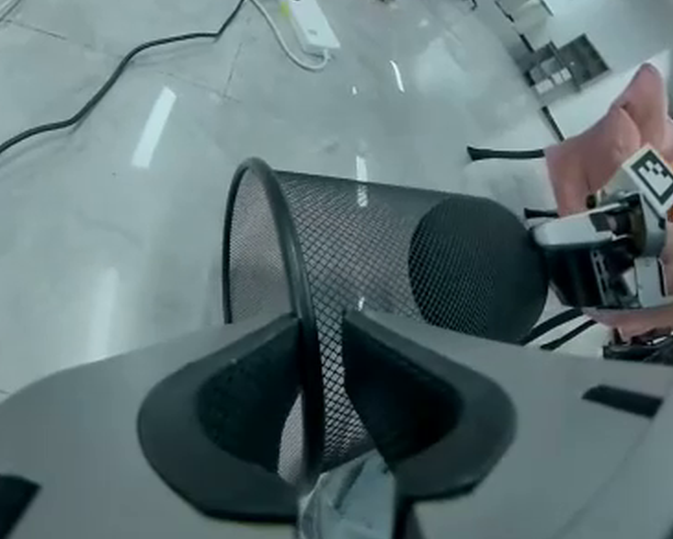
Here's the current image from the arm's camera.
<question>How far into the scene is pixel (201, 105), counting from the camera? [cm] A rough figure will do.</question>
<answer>30</answer>
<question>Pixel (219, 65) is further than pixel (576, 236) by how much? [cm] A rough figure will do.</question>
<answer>11</answer>
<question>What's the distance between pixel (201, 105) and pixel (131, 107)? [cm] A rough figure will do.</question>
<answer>9</answer>
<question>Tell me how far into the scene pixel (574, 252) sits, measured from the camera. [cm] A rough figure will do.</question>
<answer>21</answer>
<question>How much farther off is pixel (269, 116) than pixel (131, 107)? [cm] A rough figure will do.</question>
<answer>12</answer>
